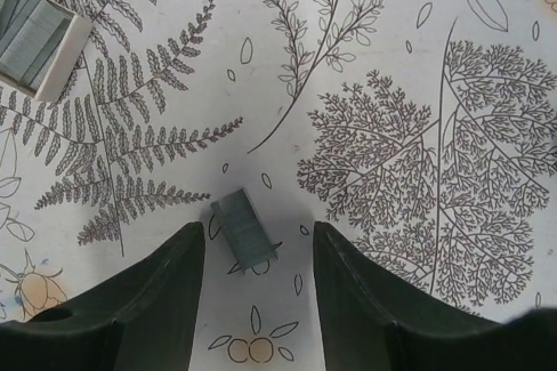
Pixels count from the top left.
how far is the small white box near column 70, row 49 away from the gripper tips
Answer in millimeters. The gap is 84 millimeters.
